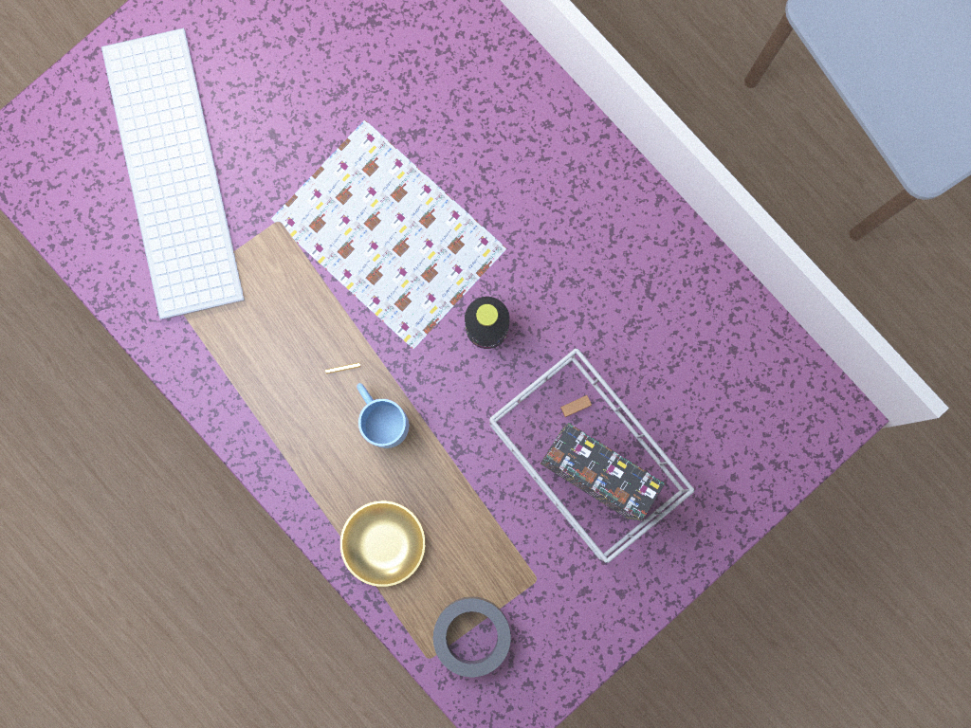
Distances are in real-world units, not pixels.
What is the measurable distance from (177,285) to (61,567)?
96.5 cm

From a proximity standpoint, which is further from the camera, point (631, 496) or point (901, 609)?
point (901, 609)

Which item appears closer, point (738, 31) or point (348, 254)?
point (348, 254)

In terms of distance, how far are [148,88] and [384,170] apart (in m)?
0.38

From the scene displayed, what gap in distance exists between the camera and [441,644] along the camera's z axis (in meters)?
2.15

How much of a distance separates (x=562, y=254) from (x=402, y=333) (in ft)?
0.89

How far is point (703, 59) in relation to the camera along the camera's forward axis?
303.7cm

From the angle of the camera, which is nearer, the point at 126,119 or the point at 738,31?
the point at 126,119

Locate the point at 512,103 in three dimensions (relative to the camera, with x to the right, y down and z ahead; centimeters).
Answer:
(4.2, -40.1, 227.2)

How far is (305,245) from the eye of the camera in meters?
2.25

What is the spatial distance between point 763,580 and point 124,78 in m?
1.56

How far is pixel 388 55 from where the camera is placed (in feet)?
7.48

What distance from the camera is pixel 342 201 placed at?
2258mm

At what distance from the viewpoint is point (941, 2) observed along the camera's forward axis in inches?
101.38

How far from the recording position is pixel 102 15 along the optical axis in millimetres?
3048

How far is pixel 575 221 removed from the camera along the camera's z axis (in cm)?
225.5

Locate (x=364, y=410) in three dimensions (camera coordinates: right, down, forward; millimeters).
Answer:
(-176, 68, 2140)
